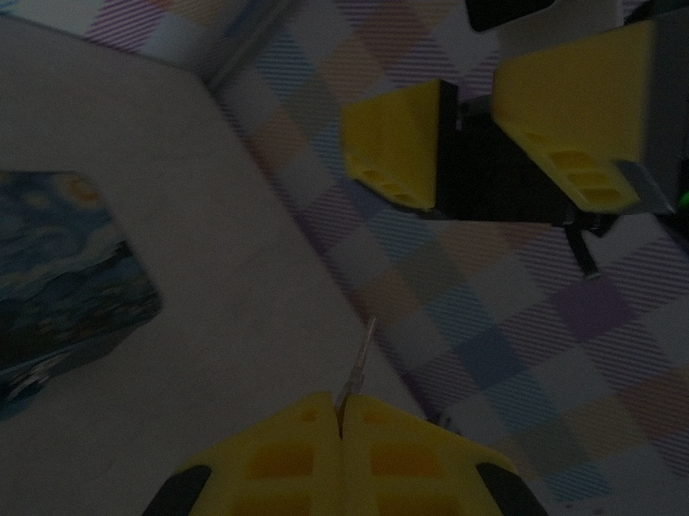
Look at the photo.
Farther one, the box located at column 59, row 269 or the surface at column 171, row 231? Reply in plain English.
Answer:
The surface at column 171, row 231, by depth.
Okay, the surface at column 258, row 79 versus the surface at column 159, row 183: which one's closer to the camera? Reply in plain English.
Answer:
The surface at column 159, row 183, it seems.
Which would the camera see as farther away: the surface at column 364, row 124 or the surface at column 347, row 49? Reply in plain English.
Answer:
The surface at column 347, row 49 is the farther one.
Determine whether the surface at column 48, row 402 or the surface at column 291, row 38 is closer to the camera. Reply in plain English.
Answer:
The surface at column 48, row 402 is nearer.
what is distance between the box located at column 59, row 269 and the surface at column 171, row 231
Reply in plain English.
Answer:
About 0.210 meters, straight-line.
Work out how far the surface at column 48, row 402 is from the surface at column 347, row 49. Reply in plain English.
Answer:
Roughly 0.646 meters in a straight line.
